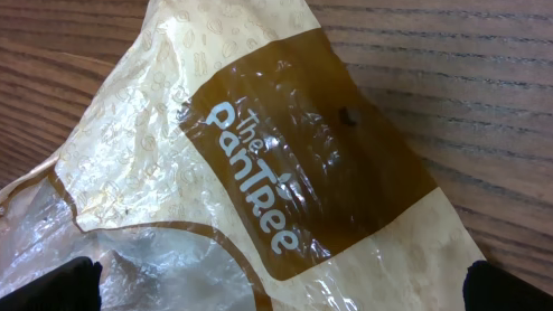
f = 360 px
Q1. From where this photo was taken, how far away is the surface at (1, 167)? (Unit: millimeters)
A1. 190 mm, roughly.

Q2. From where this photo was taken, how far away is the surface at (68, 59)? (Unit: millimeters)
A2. 171 mm, roughly.

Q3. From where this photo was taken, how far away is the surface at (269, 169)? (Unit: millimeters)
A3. 121 mm, roughly.

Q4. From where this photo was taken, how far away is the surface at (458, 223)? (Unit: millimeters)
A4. 121 mm, roughly.

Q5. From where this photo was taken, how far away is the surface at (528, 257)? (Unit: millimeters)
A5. 114 mm, roughly.

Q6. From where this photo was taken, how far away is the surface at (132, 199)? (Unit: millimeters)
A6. 132 mm, roughly.

